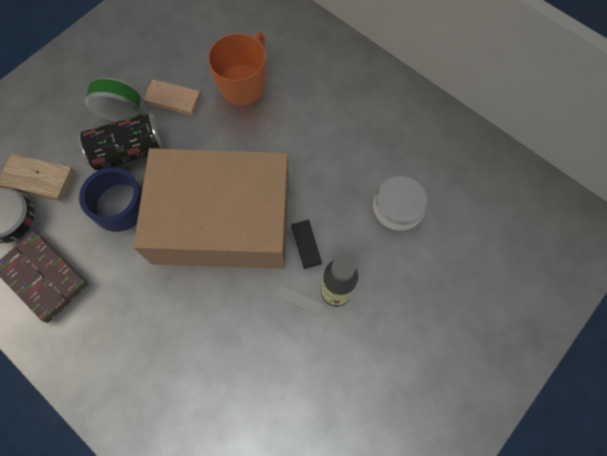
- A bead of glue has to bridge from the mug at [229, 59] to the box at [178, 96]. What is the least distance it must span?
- 3.3cm
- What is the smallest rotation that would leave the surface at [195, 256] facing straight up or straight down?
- 90°
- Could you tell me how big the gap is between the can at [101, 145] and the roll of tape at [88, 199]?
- 1.5cm
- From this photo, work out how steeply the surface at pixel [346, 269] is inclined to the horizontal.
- 0°
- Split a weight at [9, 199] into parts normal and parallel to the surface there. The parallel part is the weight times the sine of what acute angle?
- 0°
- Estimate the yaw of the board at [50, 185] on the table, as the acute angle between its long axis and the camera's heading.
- 77°
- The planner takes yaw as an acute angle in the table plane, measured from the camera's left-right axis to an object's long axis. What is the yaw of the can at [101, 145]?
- 19°
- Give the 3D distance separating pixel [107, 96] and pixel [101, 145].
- 8.2cm
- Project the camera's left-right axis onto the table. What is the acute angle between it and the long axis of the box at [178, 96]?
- 16°
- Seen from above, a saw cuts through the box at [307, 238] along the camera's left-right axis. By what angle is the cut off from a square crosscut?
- 16°
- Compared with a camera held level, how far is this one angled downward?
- 70°
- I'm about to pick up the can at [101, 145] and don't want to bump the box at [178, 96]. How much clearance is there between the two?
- 4.0cm
